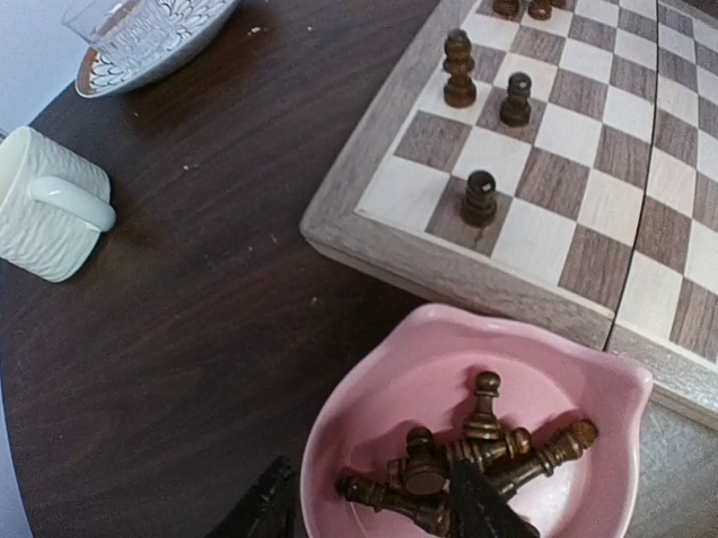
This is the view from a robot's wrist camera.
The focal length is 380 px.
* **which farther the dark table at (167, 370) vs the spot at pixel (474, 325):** The dark table at (167, 370)
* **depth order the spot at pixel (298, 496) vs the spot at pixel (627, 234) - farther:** The spot at pixel (298, 496)
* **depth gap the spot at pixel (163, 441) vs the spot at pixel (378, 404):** 31 mm
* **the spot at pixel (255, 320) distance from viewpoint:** 192 mm
